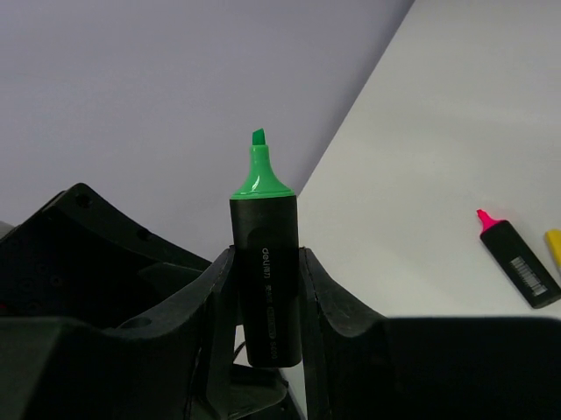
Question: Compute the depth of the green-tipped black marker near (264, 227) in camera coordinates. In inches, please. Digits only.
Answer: 5

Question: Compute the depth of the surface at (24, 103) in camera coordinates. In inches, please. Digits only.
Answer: 18

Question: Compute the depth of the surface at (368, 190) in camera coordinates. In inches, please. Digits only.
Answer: 19

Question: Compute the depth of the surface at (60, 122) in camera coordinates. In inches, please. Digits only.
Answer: 19

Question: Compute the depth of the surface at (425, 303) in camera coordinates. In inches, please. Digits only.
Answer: 13

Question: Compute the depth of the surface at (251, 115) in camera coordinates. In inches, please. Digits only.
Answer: 22

